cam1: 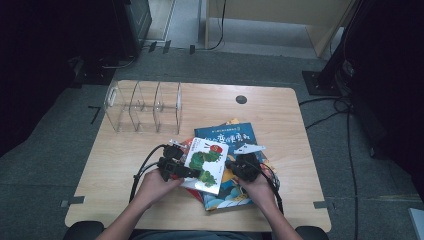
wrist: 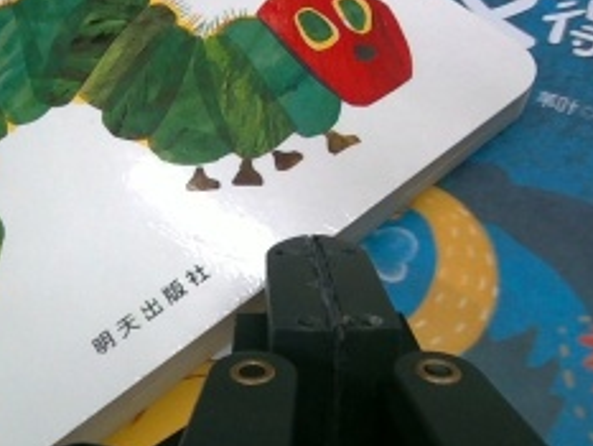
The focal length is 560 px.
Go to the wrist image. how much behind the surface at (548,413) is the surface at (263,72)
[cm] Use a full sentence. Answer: Relative to the surface at (548,413), the surface at (263,72) is further back by 3 cm.
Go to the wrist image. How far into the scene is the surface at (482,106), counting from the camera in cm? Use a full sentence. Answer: The estimated depth of the surface at (482,106) from the camera is 12 cm.
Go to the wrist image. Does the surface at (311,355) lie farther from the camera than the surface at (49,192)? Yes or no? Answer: no
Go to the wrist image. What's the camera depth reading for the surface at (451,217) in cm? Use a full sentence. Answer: Measured from the camera, the surface at (451,217) is 12 cm away.
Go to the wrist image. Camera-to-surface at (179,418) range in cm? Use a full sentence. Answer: The camera sees the surface at (179,418) at a depth of 9 cm.
